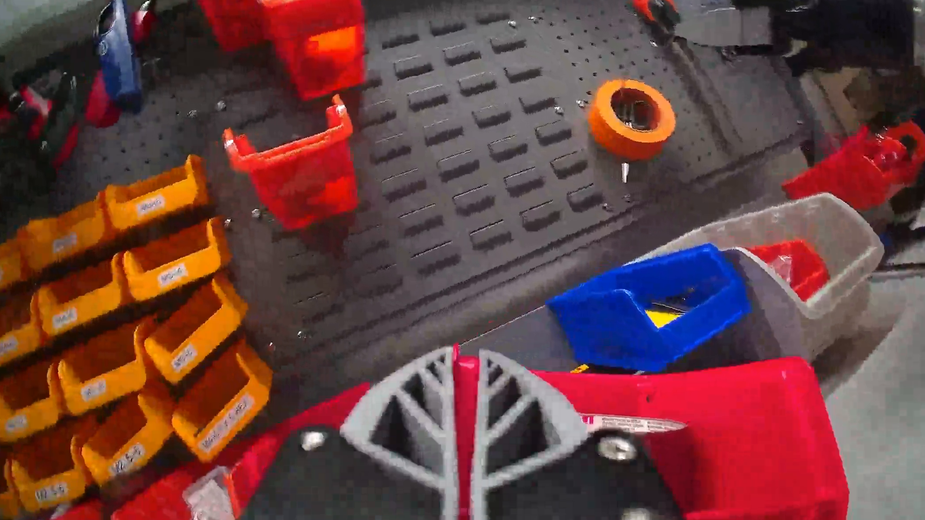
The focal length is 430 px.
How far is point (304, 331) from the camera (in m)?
0.473
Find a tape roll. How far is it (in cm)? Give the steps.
Location: (634, 143)
Endpoints: (594, 96), (665, 141)
Size in the image = sqrt((665 - 594)^2 + (141 - 96)^2) = 84 px
True size ≈ 11.1 cm
Depth = focal length * true size / size in the image = 430 * 11.1 / 84 = 56.8 cm
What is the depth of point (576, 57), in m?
0.629
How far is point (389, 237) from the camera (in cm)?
51.4
